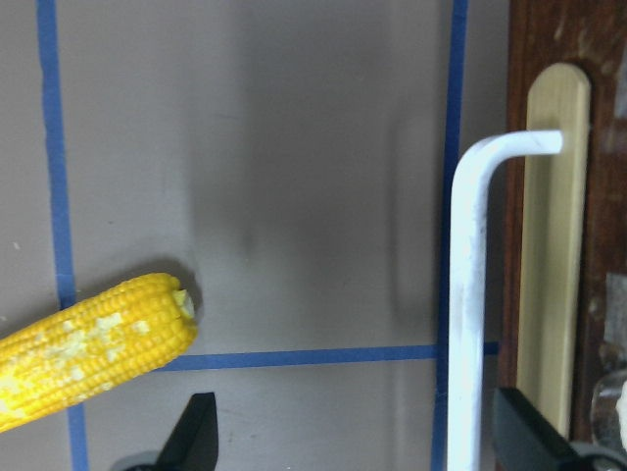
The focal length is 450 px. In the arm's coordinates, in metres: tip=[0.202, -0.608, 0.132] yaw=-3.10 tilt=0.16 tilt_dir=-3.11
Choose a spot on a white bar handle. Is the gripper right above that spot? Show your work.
White bar handle: at (482, 159)
Going straight down, the gripper lands at: (302, 302)
Offset right in the image ≈ 0.039 m
Offset up in the image ≈ 0.082 m
Image right, in the arm's axes = (cos(yaw), sin(yaw)) = (cos(-3.10), sin(-3.10)) = (-0.999, -0.042)
Image up, in the arm's axes = (-sin(yaw), cos(yaw)) = (0.042, -0.999)
Move = offset right * image right + offset up * image up = 0.039 * (-0.999, -0.042) + 0.082 * (0.042, -0.999) = (-0.036, -0.084) m
Goal = tip + move = (0.202, -0.608) + (-0.036, -0.084) = (0.166, -0.692) m
Distance to move = sqrt((-0.036)^2 + (-0.084)^2) = 0.091 m
Lined up (within 0.02 m)? 0.091 >= 0.02, so no
